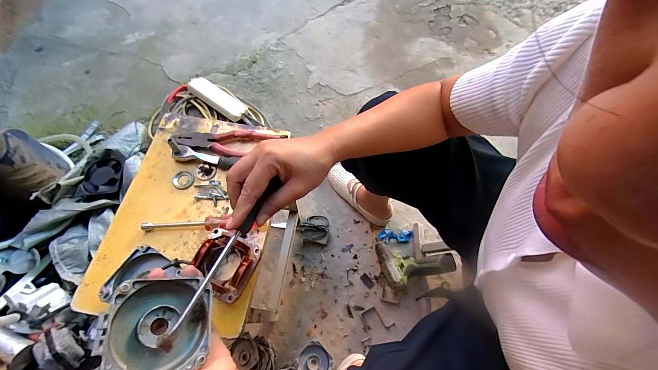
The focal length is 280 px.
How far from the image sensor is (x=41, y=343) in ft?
2.02

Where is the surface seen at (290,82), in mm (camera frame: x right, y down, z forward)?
(-152, -408, 1122)

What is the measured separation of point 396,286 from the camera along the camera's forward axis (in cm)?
76.3

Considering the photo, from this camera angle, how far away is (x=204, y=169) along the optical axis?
468 millimetres

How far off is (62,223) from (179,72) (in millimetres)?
694

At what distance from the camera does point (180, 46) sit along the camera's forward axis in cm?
118.9

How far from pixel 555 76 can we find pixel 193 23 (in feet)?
4.74

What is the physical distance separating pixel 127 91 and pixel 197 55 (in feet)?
1.01

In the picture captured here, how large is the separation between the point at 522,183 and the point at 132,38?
4.936ft

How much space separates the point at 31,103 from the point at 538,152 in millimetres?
1503

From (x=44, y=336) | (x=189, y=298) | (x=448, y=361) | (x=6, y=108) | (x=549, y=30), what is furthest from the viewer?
(x=6, y=108)

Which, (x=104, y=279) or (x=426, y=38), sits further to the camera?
(x=426, y=38)

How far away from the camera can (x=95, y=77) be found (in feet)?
3.64

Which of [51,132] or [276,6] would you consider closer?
[51,132]

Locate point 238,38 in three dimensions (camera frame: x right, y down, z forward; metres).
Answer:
(-0.393, -0.636, 1.230)

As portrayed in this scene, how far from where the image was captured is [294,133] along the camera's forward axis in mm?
1039

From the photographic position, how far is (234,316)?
0.38m

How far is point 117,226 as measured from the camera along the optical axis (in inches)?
16.56

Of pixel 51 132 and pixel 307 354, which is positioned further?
pixel 51 132

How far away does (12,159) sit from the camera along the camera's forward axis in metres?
0.68

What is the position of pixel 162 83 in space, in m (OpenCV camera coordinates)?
(-0.670, -0.407, 1.136)

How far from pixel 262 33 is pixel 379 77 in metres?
0.57

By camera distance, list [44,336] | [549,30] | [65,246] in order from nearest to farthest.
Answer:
[549,30] < [44,336] < [65,246]
